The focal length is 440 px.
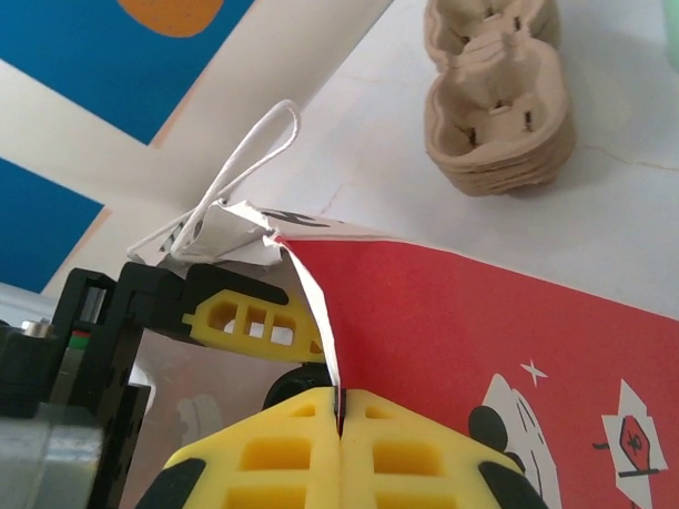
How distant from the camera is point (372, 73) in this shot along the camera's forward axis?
60.1 centimetres

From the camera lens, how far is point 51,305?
0.731 meters

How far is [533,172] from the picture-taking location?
0.332 m

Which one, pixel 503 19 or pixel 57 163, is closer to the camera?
pixel 503 19

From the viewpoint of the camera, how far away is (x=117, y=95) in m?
0.622

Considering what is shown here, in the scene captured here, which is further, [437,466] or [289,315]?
[289,315]

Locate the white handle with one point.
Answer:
(250,155)

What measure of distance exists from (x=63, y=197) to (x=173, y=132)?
0.650 ft

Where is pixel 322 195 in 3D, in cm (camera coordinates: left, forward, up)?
(2.2, 56.7, 7.6)

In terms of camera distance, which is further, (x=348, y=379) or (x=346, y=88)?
(x=346, y=88)

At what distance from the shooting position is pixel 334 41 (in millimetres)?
724

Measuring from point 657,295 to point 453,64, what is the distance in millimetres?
240

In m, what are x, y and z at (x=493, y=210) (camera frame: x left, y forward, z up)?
(-0.142, 0.403, 0.041)

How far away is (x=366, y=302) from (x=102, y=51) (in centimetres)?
64.2

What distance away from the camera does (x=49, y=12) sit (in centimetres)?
53.5

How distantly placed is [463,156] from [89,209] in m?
0.618

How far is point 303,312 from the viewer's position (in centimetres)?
17.1

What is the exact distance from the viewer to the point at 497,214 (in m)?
0.398
